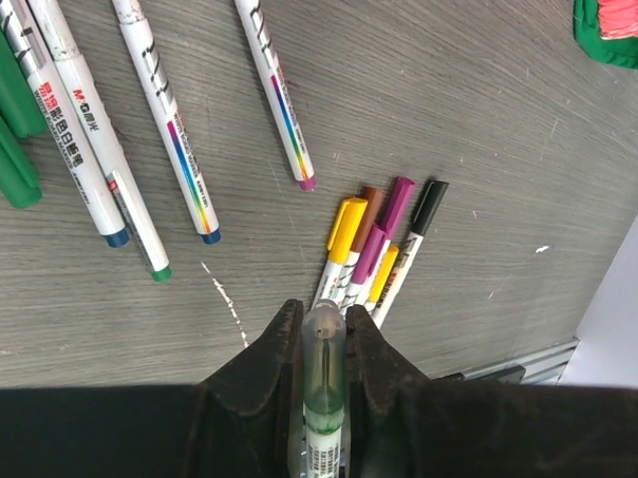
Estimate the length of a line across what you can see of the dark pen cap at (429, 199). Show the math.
Physical size ≈ 3.9 cm
Opposite edges: (414, 232), (439, 181)
Apparent size = √((439 − 414)² + (232 − 181)²) = 57 px
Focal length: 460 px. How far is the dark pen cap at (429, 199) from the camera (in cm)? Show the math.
Depth = focal length × physical size / apparent size = 460 × 3.9 / 57 = 31.5 cm
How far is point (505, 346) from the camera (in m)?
0.56
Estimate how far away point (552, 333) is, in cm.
66.1
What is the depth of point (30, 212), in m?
0.17
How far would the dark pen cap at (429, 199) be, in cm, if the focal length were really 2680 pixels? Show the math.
Depth = focal length × physical size / apparent size = 2680 × 3.9 / 57 = 183.4 cm
